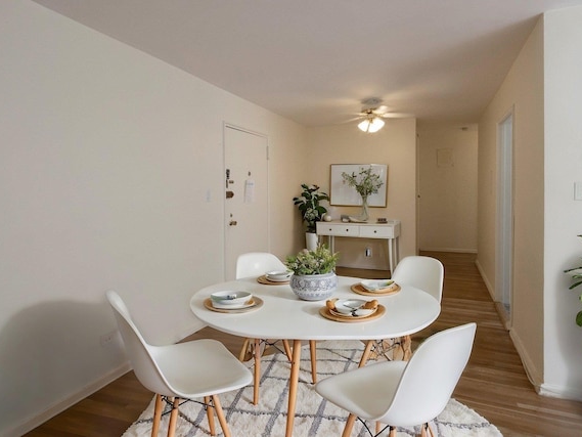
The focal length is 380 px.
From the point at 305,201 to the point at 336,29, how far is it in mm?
3405

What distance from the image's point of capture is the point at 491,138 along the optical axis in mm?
4353

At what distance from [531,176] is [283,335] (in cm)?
207

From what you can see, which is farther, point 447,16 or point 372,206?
point 372,206

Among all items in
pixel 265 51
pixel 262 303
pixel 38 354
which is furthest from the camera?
pixel 265 51

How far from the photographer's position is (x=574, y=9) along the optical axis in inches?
83.9

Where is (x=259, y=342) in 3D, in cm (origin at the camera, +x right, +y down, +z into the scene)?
(-18, 72, 225)

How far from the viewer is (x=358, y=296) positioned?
193 cm

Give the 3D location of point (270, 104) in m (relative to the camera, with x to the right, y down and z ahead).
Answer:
(-0.24, -1.32, 4.47)

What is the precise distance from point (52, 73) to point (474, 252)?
7.06m

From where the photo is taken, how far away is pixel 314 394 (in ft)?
7.46

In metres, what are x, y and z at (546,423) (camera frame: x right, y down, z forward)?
(1.34, 1.07, 1.98)

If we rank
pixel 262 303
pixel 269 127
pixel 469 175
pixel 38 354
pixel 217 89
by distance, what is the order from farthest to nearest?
pixel 469 175 > pixel 269 127 > pixel 217 89 > pixel 38 354 > pixel 262 303

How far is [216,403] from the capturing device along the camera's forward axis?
5.31 ft

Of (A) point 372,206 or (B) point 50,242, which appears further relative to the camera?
(A) point 372,206

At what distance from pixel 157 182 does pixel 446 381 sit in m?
2.47

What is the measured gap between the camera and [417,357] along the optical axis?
118 cm

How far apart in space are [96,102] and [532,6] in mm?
2673

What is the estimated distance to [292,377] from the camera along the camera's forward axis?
1665 millimetres

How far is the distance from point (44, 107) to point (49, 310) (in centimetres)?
114

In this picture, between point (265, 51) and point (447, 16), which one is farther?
point (265, 51)

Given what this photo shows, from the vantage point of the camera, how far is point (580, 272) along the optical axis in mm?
2152

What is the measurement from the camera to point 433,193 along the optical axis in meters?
7.42
